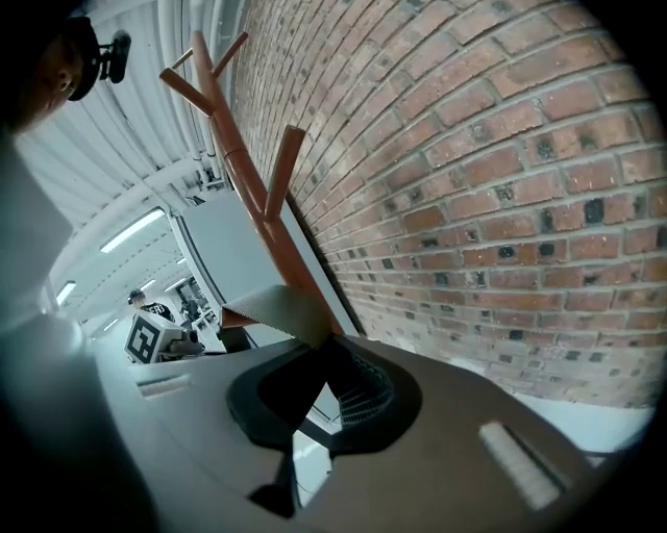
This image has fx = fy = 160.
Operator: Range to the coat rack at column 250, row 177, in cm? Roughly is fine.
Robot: 15 cm
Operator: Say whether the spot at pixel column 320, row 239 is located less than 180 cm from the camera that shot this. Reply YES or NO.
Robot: YES
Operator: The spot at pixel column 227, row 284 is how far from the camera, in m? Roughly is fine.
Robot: 0.60 m
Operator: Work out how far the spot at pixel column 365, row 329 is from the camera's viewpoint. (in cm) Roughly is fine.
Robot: 98 cm
